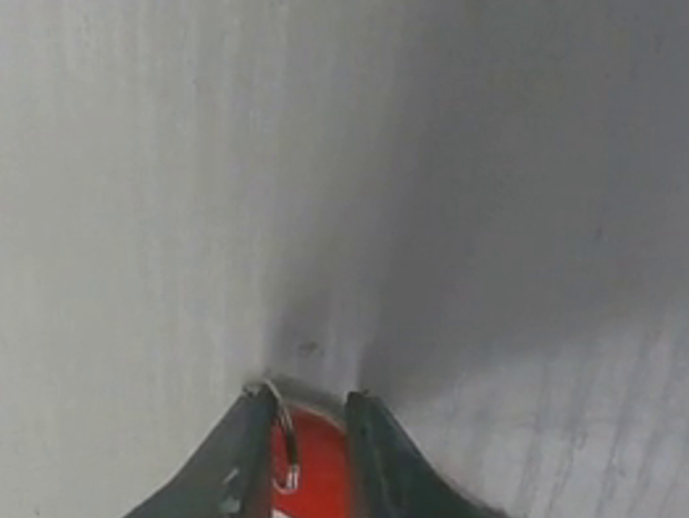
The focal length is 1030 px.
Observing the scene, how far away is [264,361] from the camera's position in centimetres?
15.9

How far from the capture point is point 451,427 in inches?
6.04

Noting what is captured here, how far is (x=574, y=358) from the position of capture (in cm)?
13.8

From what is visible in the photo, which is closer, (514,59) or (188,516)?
(188,516)

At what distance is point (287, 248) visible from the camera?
145mm

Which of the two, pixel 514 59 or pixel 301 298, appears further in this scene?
pixel 301 298

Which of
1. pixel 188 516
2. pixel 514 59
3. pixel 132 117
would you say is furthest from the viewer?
pixel 132 117

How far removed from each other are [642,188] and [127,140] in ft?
0.228

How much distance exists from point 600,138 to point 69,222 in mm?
81

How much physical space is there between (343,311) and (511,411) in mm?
28

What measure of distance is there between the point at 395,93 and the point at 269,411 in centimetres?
4.3

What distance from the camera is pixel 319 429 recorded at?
15.9cm

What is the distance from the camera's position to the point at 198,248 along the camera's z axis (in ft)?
0.494

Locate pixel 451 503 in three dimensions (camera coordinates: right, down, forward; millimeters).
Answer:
(10, 24, 99)

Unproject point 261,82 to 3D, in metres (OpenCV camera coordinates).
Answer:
(-0.011, -0.022, 0.131)

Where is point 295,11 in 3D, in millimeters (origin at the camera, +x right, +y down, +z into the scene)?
(-6, -29, 123)

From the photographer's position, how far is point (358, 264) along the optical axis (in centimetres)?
14.2

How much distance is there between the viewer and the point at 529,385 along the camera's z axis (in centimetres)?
14.3

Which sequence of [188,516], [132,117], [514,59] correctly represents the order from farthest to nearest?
[132,117]
[514,59]
[188,516]

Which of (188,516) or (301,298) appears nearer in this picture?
(188,516)

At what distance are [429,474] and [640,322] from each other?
0.133 ft

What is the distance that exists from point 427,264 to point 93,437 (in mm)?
82

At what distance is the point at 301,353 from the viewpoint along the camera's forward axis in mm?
156
